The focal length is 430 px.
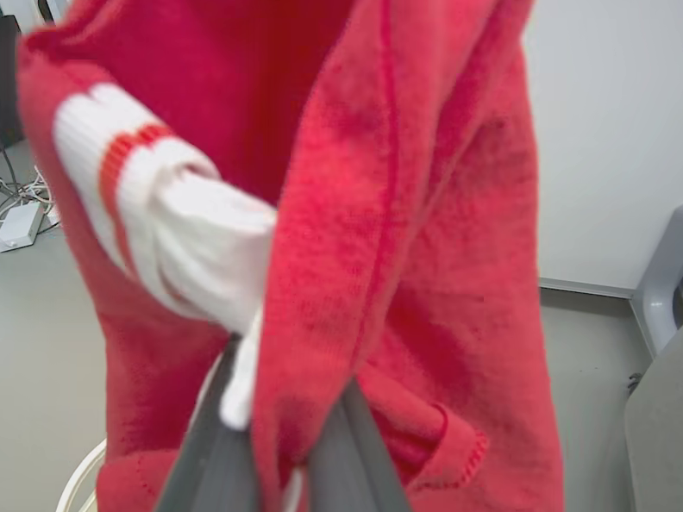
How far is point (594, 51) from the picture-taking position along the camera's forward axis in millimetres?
540

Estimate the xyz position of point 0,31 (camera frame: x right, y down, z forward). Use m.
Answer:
(-1.333, -0.890, 1.483)

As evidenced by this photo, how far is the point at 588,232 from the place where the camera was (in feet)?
2.234

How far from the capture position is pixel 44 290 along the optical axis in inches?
34.49

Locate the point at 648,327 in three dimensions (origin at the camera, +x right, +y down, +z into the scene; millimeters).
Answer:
(458, 108, 677)

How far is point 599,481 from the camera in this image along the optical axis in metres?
0.557

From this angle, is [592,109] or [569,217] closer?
[592,109]

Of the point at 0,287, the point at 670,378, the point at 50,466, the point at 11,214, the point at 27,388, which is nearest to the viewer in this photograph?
the point at 670,378

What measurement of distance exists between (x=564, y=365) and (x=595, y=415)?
90 millimetres

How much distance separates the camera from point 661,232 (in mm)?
656

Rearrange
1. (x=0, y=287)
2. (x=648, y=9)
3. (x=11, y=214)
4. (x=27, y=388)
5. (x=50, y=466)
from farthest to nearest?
1. (x=11, y=214)
2. (x=0, y=287)
3. (x=27, y=388)
4. (x=50, y=466)
5. (x=648, y=9)

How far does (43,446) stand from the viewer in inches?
22.91

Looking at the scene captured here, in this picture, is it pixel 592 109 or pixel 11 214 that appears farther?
pixel 11 214

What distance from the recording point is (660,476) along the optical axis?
15.37 inches

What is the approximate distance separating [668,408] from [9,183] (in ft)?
5.704

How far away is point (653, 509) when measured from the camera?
386 mm

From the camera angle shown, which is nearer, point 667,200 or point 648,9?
point 648,9

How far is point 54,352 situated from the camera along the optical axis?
73.2 cm

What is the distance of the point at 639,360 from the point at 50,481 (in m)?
0.915

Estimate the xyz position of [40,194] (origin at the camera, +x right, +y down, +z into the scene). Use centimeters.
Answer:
(-93.7, -19.6, 120.6)

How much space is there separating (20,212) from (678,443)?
1.450m

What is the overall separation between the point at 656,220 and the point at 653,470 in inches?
15.02

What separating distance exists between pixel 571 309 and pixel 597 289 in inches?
2.86
